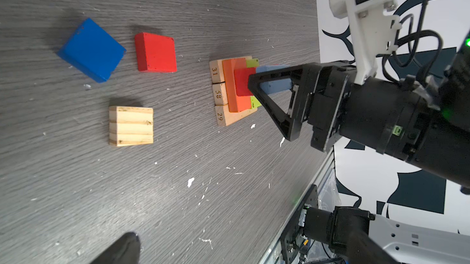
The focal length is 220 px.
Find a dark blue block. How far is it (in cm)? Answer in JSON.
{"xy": [91, 51], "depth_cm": 14.8}
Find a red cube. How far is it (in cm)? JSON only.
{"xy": [155, 47], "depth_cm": 18.6}
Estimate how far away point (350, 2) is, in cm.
16.7
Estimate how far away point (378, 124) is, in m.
0.17
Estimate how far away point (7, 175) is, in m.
0.13
